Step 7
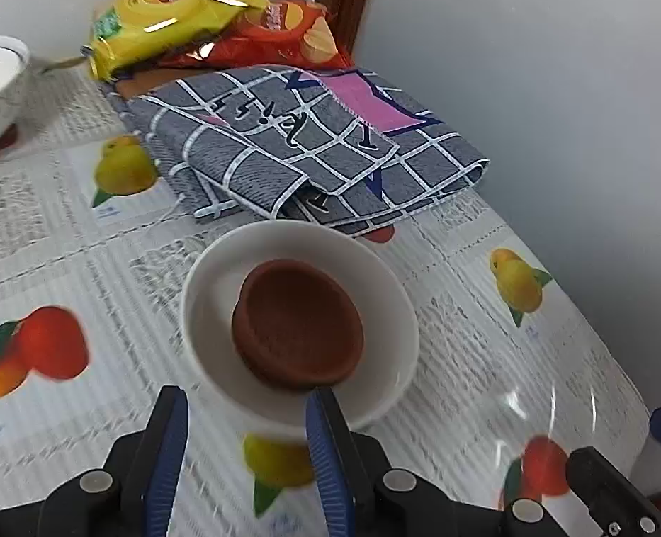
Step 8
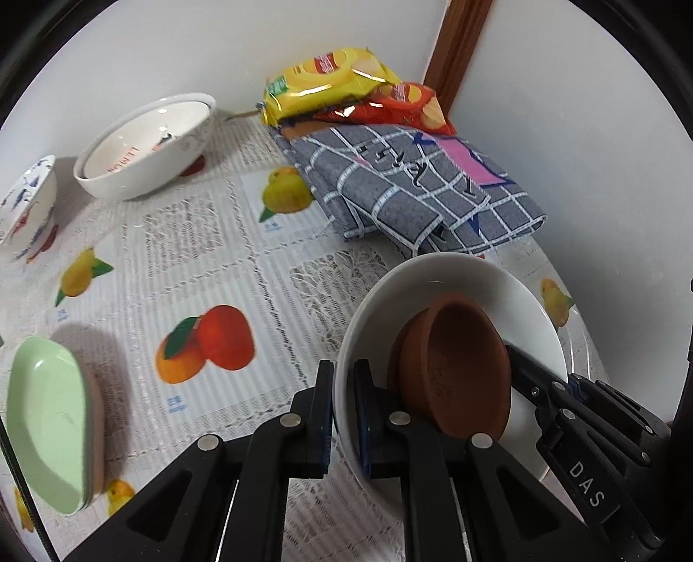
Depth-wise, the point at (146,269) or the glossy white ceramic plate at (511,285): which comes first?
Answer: the glossy white ceramic plate at (511,285)
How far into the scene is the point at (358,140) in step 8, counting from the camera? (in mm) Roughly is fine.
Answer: 249 mm
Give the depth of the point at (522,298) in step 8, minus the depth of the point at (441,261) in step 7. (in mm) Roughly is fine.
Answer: -228 mm
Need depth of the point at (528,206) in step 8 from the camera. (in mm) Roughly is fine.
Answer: 253 mm
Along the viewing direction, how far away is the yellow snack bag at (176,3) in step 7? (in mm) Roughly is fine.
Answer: 347 mm
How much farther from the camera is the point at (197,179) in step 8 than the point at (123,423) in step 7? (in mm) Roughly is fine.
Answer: 45 mm
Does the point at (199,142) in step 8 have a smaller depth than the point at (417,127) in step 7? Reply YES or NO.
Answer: YES
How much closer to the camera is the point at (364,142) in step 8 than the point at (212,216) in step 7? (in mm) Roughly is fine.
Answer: 47 mm
